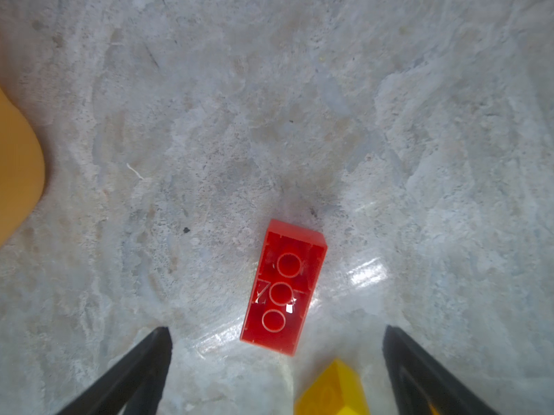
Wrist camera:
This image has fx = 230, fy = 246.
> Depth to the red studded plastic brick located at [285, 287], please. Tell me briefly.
Around 12.7 cm.
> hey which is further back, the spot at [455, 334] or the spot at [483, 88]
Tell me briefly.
It would be the spot at [455, 334].
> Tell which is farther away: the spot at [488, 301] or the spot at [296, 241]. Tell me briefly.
The spot at [488, 301] lies farther out.
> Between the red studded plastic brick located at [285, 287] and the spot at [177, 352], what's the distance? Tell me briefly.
That's roughly 9.9 cm.
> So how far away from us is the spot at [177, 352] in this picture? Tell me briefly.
The spot at [177, 352] sits about 16.4 cm away.
